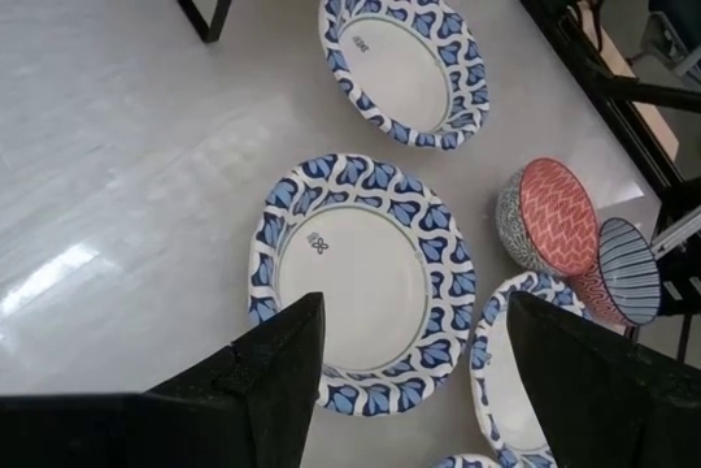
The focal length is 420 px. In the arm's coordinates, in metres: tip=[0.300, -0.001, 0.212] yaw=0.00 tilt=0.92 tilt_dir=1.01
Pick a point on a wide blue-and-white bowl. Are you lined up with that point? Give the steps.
Wide blue-and-white bowl: at (362, 280)
Spot straight below the gripper: (207, 370)
Offset right in the image ≈ 0.106 m
Offset up in the image ≈ 0.075 m
Image right, in the arm's axes = (cos(yaw), sin(yaw)) = (cos(0.00), sin(0.00)) = (1.000, 0.000)
Image up, in the arm's axes = (-sin(yaw), cos(yaw)) = (0.000, 1.000)
Move = offset right × image right + offset up × image up = 0.106 × (1.000, 0.000) + 0.075 × (0.000, 1.000) = (0.106, 0.075) m
New position = tip + move = (0.300, -0.001) + (0.106, 0.075) = (0.406, 0.074) m
Distance to move = √(0.106² + 0.075²) = 0.130 m
Lined up (within 0.02 m)? 0.130 ≥ 0.02, so no
